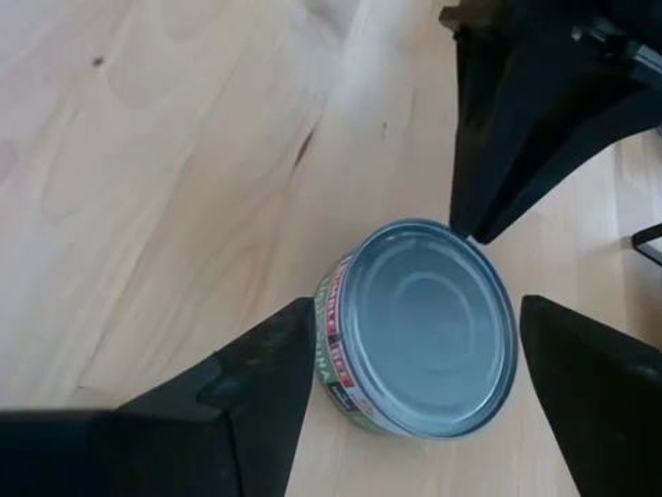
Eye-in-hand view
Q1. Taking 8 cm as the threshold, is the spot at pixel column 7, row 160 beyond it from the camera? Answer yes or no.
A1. yes

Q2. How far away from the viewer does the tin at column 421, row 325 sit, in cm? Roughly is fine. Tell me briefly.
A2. 17 cm from the camera.

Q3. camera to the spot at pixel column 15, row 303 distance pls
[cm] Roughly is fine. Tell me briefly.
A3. That's 14 cm.

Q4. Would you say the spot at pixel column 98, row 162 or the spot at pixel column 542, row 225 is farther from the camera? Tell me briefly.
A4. The spot at pixel column 542, row 225 is deeper.

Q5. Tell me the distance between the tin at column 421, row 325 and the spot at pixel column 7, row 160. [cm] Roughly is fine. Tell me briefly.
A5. approx 15 cm

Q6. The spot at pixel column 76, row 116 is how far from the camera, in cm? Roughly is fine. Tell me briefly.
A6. Somewhere near 17 cm.

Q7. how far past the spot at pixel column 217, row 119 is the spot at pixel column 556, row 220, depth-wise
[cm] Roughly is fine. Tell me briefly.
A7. I'd say 9 cm.

